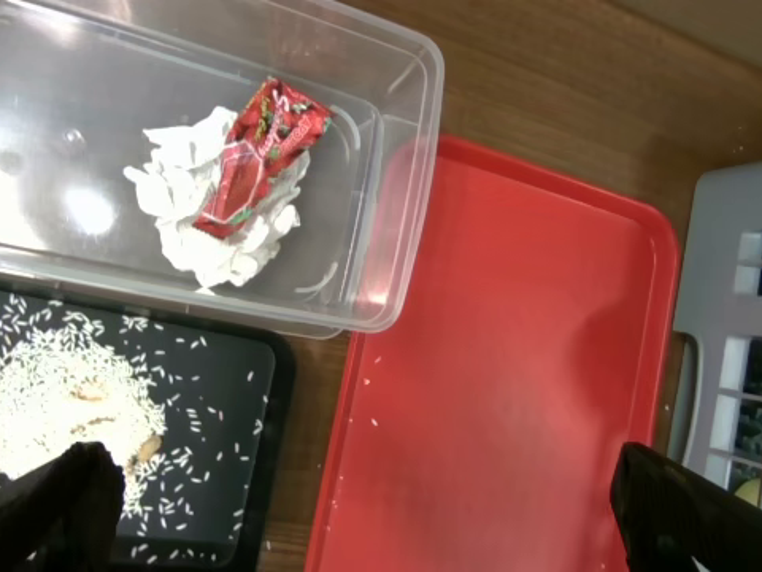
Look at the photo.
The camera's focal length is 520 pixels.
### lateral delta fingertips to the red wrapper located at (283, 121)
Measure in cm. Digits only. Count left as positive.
+6.0

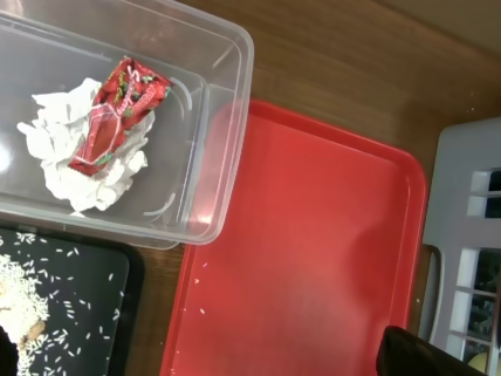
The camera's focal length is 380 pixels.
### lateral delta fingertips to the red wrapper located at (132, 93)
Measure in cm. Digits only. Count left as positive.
+6.1

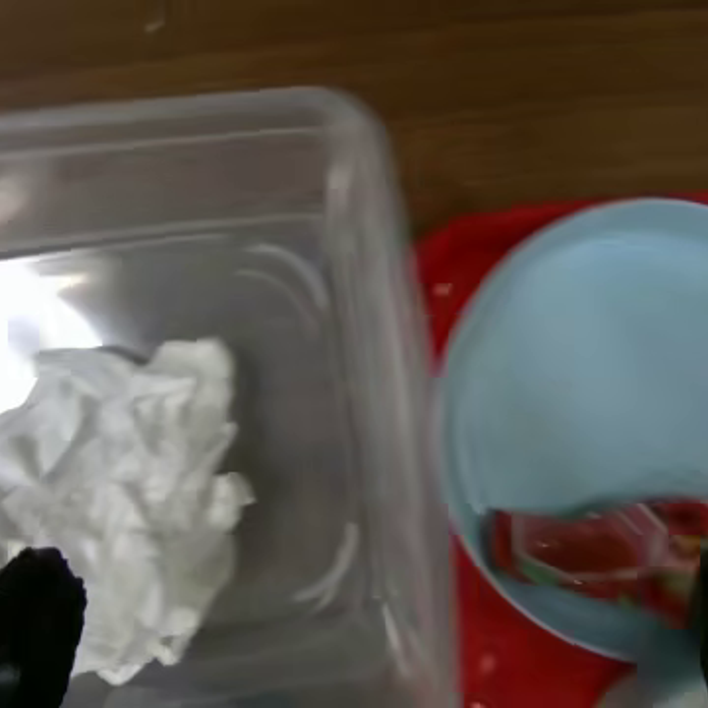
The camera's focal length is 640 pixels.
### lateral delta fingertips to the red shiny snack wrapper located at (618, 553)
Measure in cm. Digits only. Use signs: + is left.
-9.1

